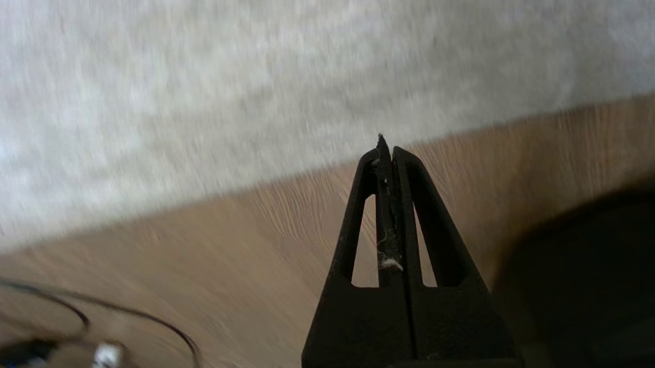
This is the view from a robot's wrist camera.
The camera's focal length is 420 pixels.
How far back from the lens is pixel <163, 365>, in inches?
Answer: Its depth is about 38.2 inches.
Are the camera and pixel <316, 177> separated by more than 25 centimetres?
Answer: Yes
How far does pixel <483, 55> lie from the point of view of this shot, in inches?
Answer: I'd estimate 14.1 inches.
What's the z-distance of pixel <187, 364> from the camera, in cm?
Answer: Roughly 96.7 centimetres.
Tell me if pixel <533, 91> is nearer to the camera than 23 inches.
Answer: Yes
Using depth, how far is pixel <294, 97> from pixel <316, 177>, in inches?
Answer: Just about 4.8 inches.
